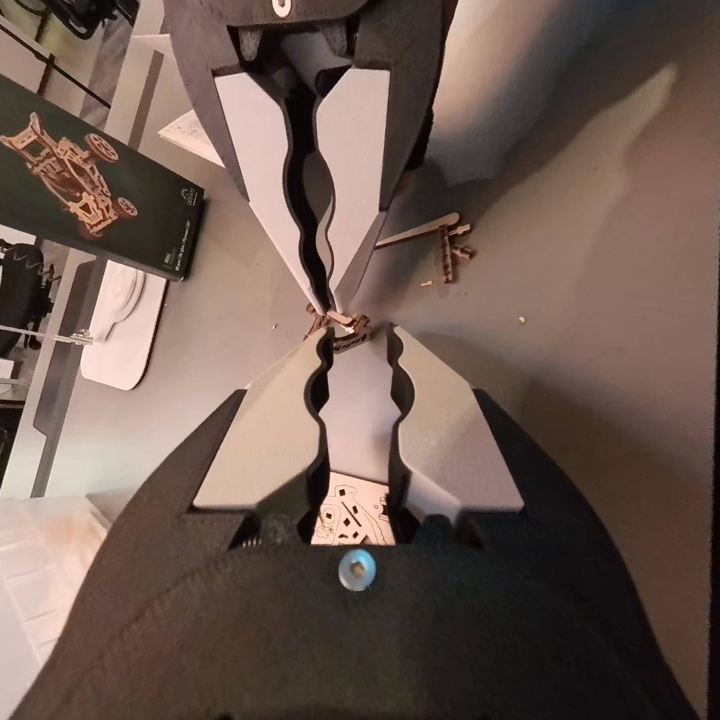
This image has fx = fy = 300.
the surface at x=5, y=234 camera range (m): 3.162
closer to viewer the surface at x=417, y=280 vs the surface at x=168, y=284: surface at x=417, y=280
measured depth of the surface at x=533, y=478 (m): 0.068
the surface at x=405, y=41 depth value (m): 0.087
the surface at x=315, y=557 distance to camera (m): 0.051
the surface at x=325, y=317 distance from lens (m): 0.187
